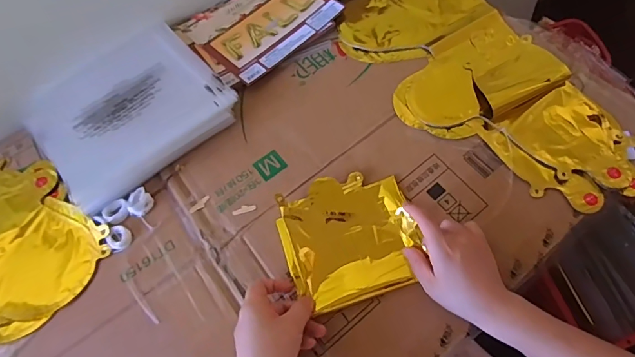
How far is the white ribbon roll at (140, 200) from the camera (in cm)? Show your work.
Opposite edges: (129, 213), (150, 194)
Real size ~ 3.4 cm
Size in pixels = sqrt((150 - 129)**2 + (213 - 194)**2) = 28 px
Focal length ~ 420 px
Distance from the camera = focal length * real size / size in pixels = 420 * 3.4 / 28 = 51.0 cm
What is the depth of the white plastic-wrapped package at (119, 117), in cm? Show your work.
Opposite edges: (52, 163), (207, 65)
Real size ~ 23.9 cm
Size in pixels = sqrt((207 - 52)**2 + (163 - 65)**2) = 183 px
Distance from the camera = focal length * real size / size in pixels = 420 * 23.9 / 183 = 54.9 cm
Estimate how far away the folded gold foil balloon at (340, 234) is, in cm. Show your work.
Opposite edges: (288, 272), (417, 225)
Real size ~ 15.3 cm
Size in pixels = sqrt((417 - 288)**2 + (272 - 225)**2) = 137 px
Distance from the camera = focal length * real size / size in pixels = 420 * 15.3 / 137 = 46.9 cm
